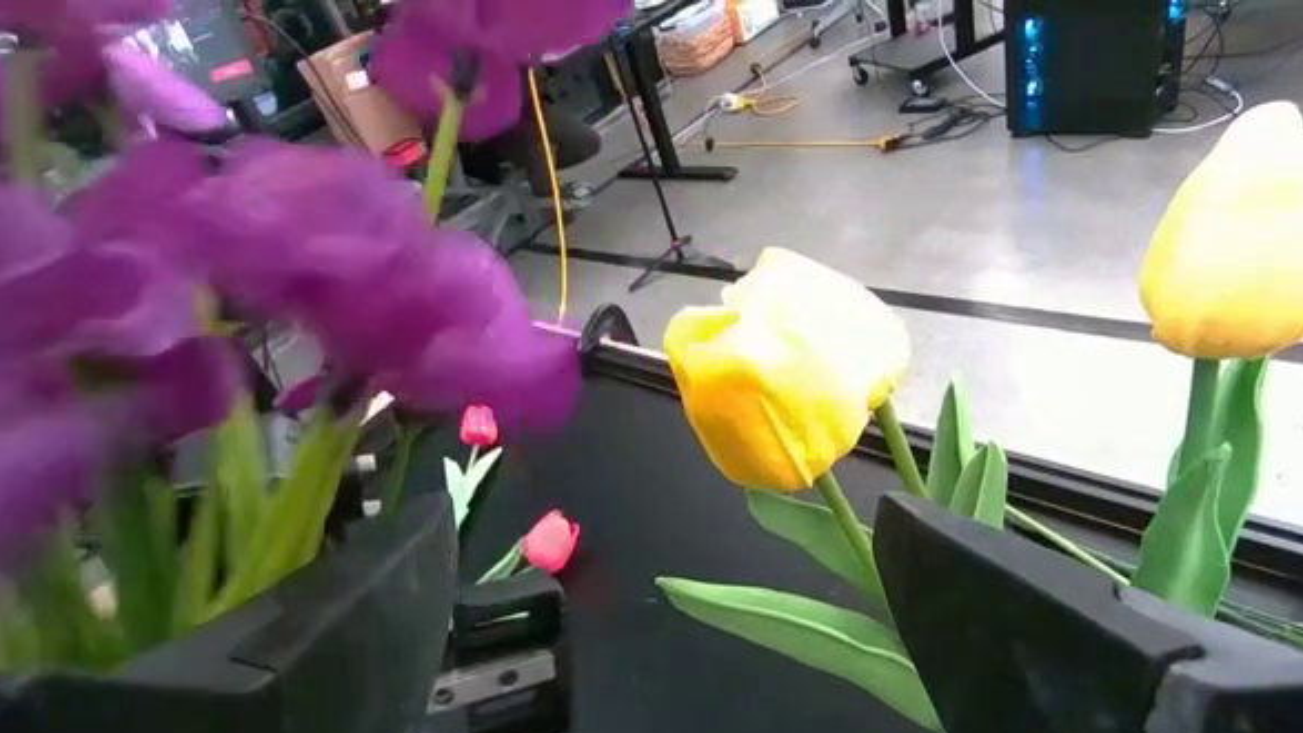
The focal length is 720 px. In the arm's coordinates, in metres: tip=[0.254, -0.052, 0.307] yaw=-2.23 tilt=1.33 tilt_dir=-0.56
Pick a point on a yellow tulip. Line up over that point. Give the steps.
Yellow tulip: pixel (791, 365)
Spot straight below the gripper: below the picture
Gap right in the picture ≈ 0.024 m
Gap up in the picture ≈ 0.035 m
Picture right, in the arm's axes = (cos(yaw), sin(yaw)) = (cos(-2.23), sin(-2.23)) = (-0.612, -0.790)
Picture up, in the arm's axes = (-sin(yaw), cos(yaw)) = (0.790, -0.612)
Move = gap right × picture right + gap up × picture up = 0.024 × (-0.612, -0.790) + 0.035 × (0.790, -0.612) = (0.013, -0.040) m
Target = tip + move = (0.254, -0.052) + (0.013, -0.040) = (0.267, -0.092) m
Length of the move = √(0.013² + (-0.040)²) = 0.042 m
Lined up before the move (within 0.02 m)? 0.042 ≥ 0.02, so no
